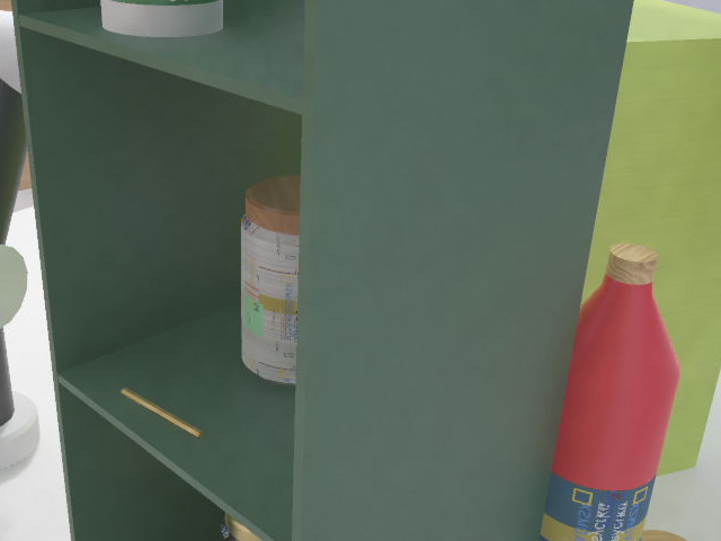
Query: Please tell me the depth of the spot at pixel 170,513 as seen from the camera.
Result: It's 68.6 cm away.
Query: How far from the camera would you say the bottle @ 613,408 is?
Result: Depth: 58.1 cm.
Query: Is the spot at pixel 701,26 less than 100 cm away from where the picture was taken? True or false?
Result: True.
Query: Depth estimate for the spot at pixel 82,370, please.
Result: The spot at pixel 82,370 sits about 57.0 cm away.
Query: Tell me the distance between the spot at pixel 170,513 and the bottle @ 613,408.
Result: approx 34.1 cm
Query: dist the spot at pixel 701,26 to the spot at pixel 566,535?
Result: It comes to 41.8 cm.
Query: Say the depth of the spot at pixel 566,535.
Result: I'd estimate 63.1 cm.
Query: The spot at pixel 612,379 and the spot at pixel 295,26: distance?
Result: It's about 29.7 cm.
